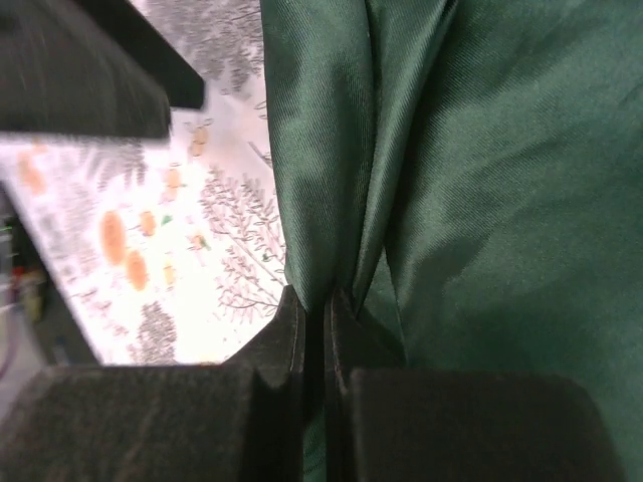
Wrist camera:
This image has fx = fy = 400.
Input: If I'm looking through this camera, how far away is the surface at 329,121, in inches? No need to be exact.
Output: 5
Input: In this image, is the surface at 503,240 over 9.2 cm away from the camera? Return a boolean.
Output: true
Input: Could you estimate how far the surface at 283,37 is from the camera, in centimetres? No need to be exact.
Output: 13
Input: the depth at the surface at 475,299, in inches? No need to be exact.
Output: 5
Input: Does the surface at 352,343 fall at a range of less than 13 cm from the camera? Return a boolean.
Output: true
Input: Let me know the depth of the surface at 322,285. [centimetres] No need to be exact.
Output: 13
